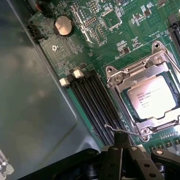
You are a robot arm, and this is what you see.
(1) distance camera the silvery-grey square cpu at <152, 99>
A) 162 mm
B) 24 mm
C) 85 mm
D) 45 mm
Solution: A)
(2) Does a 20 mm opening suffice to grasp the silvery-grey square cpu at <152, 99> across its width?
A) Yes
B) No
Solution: B)
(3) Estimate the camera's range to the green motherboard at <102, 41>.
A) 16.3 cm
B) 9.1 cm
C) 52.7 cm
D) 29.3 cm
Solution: A)
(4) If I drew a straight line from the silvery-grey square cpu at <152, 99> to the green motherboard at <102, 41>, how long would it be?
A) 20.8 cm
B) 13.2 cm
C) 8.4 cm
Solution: C)
